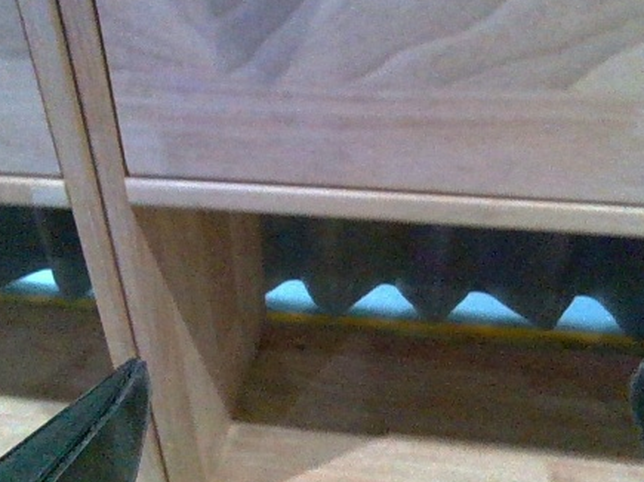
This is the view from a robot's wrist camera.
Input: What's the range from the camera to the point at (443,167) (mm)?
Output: 342mm
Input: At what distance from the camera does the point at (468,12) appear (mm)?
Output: 295mm
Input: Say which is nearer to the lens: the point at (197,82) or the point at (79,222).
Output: the point at (197,82)
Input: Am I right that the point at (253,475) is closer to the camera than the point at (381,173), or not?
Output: no
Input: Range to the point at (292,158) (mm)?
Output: 356mm
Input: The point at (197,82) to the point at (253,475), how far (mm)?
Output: 439mm
